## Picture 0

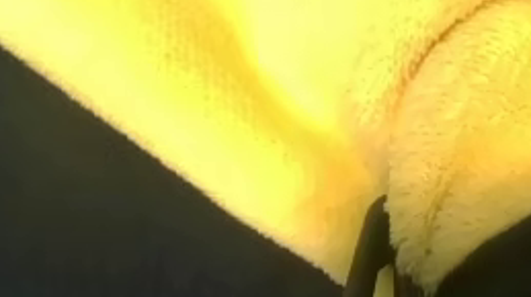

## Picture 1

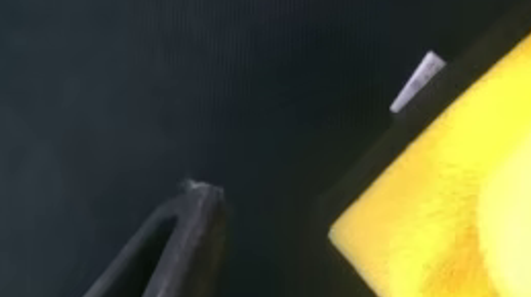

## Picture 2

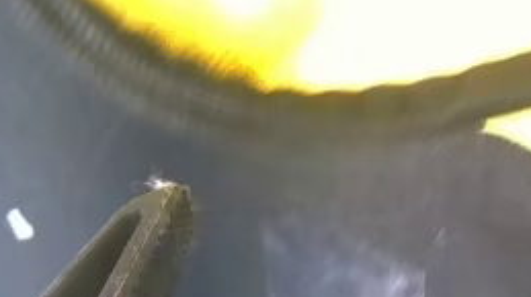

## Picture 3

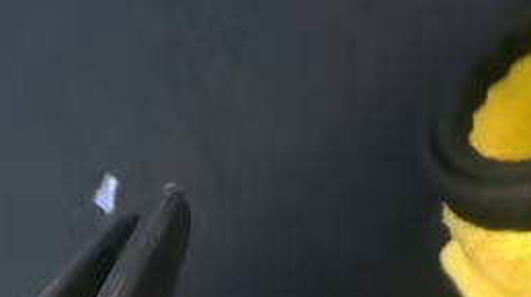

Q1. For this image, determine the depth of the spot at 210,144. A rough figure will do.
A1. 0.27 meters

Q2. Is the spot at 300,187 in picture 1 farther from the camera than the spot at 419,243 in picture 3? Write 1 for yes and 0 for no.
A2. 1

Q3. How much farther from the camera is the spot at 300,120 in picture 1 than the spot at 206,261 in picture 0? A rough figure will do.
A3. 0.04 meters

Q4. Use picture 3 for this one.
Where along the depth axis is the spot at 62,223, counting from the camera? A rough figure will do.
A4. 0.29 meters

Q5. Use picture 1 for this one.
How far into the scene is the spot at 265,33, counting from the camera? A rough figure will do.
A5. 0.26 meters

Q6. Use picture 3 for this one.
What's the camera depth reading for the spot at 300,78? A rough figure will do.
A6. 0.26 meters

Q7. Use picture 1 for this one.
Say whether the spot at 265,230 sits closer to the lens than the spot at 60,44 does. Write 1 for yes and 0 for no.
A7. 1

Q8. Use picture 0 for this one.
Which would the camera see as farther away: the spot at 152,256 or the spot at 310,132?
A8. the spot at 152,256

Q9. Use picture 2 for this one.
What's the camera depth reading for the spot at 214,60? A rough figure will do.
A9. 0.21 meters

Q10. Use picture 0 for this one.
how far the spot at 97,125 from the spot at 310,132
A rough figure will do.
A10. 0.07 meters

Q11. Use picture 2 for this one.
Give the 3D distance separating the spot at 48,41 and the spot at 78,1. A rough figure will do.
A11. 0.03 meters

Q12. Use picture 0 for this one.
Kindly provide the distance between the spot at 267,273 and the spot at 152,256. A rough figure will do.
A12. 0.03 meters

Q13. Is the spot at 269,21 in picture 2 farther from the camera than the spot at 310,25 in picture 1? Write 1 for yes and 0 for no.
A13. 0

